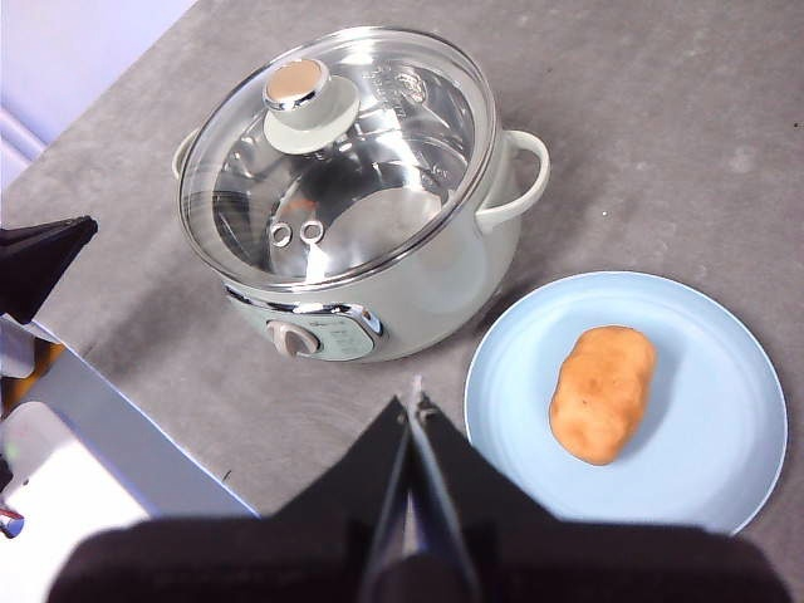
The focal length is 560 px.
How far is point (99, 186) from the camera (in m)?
0.688
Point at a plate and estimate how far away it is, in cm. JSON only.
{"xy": [701, 459], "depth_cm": 36.4}
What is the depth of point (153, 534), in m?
0.056
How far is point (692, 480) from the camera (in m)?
0.360
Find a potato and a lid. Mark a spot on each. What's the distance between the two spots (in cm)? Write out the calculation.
Potato: pixel (598, 405), depth ~ 34.8 cm
Lid: pixel (333, 162), depth ~ 50.8 cm
Offset in the image plane ~ 26.3 cm
Depth offset = 50.8 - 34.8 = 16.0 cm
Distance = sqrt(offset in the image plane**2 + depth offset**2) = sqrt(26.3**2 + 16.0**2) = 30.8 cm
